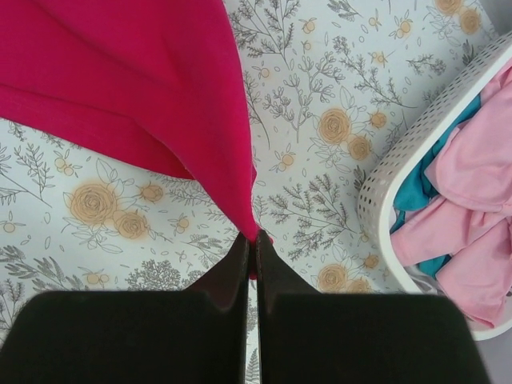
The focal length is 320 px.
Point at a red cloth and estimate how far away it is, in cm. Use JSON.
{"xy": [134, 80], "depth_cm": 27.2}
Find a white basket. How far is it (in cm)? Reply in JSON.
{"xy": [379, 190], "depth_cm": 31.5}
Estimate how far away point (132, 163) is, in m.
0.300
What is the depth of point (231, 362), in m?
0.062
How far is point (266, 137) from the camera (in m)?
0.336
